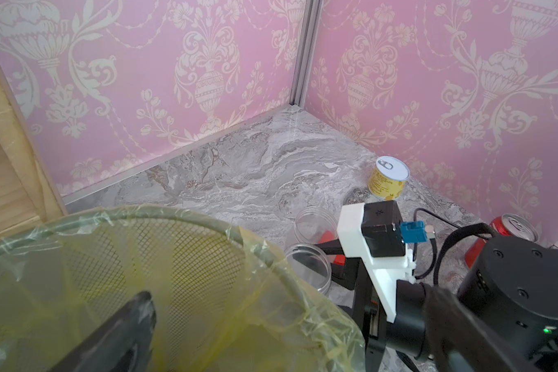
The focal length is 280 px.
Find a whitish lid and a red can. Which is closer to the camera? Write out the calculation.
Whitish lid: pixel (393, 169), depth: about 60.9 cm
Red can: pixel (508, 224), depth: about 45.3 cm
Depths: 45.3 < 60.9
Closer: red can
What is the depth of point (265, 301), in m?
0.17
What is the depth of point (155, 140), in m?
0.61
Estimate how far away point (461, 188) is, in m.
0.68
